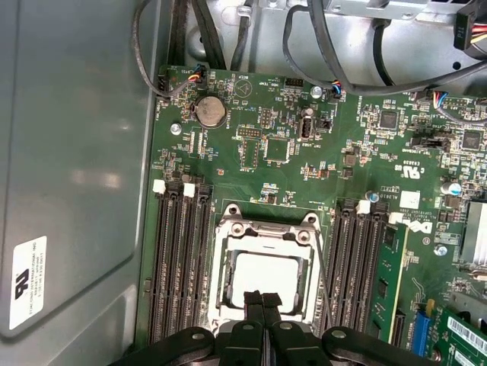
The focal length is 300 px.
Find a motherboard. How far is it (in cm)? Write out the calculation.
Location: (272, 168)
Edge pixels: (146, 207), (481, 225)
Span in the image = √((481 - 146)² + (225 - 207)²) = 335 px
True span ≈ 22.9 cm
Depth = focal length · true span / span in the image = 300 · 22.9 / 335 = 20.5 cm
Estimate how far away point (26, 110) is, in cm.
9.9
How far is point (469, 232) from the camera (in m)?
0.203
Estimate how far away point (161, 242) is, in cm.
21.3
